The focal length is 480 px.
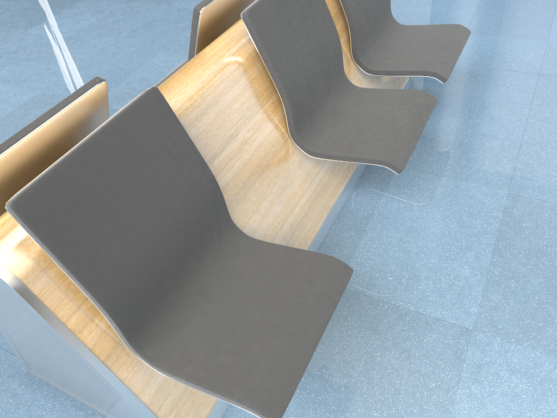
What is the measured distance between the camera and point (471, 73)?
282 cm

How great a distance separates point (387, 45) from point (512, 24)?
4.55ft

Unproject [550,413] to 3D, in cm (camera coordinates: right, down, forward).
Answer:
(80, 60, 142)

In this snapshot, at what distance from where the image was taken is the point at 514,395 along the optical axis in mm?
1465

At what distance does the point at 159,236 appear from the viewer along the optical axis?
1252 millimetres

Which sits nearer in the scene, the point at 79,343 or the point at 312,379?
the point at 79,343

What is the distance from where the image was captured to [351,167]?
2215mm

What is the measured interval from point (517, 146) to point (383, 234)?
869 millimetres

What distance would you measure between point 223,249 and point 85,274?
1.55 feet

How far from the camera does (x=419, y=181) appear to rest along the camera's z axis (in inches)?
86.7

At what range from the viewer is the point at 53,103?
3.14 m

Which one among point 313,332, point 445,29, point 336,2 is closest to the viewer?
point 313,332

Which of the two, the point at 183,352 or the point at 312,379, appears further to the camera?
the point at 312,379

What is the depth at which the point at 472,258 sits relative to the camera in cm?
185

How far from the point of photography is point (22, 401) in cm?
163

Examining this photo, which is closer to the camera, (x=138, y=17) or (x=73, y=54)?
(x=73, y=54)

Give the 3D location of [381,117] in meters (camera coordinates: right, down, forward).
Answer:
(0.41, -0.36, 1.90)

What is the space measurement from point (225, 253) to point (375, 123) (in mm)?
817

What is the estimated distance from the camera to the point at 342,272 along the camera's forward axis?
4.52 feet

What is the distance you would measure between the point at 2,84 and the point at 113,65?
80cm

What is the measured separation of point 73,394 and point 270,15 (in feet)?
4.69

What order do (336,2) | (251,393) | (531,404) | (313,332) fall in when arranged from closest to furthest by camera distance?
(251,393) → (313,332) → (531,404) → (336,2)

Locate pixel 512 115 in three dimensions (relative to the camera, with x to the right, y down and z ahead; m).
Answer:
(1.20, -0.48, 2.48)
